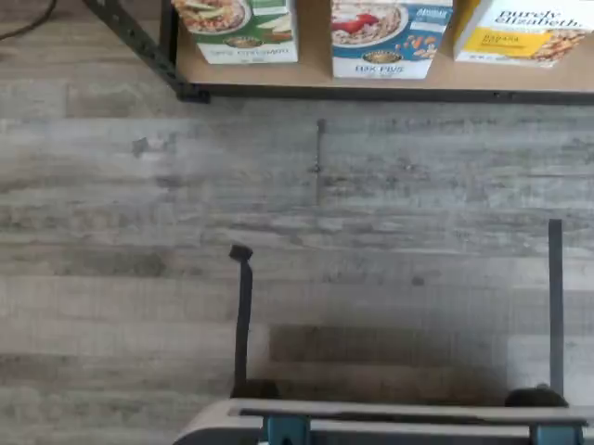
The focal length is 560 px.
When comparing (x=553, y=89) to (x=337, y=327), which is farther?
(x=337, y=327)

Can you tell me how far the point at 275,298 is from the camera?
854mm

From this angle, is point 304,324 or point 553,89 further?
point 304,324

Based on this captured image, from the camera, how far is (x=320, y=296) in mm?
848

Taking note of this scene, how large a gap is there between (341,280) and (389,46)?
0.347 meters

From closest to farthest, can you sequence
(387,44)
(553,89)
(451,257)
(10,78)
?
(387,44), (553,89), (451,257), (10,78)

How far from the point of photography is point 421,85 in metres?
0.771

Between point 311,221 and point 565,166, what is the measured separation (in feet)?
1.253

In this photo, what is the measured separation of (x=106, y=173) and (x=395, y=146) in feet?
1.482

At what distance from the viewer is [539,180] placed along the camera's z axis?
828 mm

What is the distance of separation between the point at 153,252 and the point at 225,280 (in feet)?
0.395

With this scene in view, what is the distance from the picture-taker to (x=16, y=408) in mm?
878

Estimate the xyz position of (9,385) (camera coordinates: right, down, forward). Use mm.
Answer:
(-462, 238, 880)

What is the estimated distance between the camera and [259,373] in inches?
33.65

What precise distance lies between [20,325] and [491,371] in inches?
28.49

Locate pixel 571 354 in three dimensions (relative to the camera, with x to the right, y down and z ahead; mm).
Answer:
(387, 177, 819)

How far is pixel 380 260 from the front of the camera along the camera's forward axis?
84.2 cm

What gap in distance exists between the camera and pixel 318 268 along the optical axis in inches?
33.44

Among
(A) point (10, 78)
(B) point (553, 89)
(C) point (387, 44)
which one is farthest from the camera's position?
(A) point (10, 78)

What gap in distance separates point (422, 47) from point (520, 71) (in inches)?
7.15

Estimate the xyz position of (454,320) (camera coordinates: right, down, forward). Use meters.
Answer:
(0.221, 0.130, 0.832)

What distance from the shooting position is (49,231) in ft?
2.904
